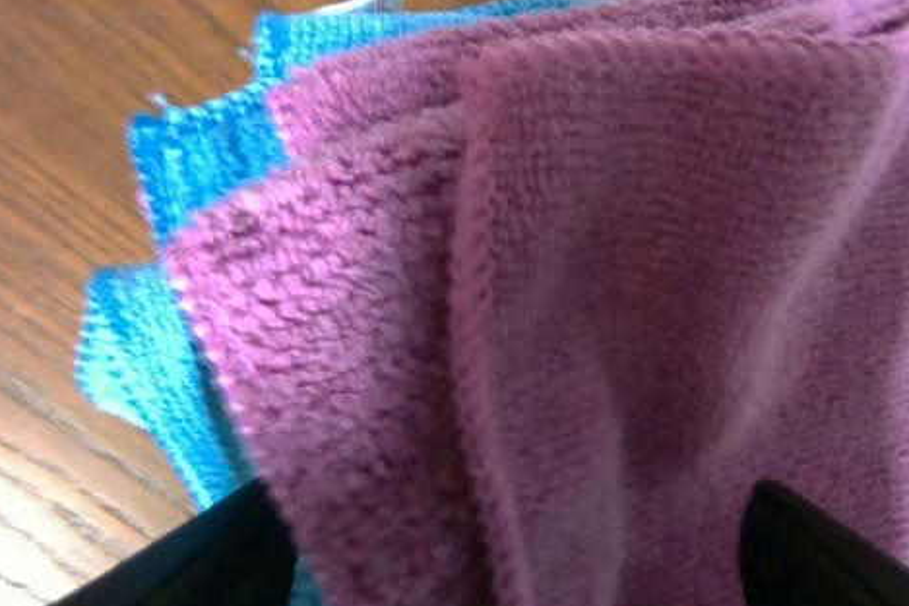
Up or down in image to aim the fingers at the cloth located at (644, 268): up
the cloth located at (644, 268) left or right of hand: right
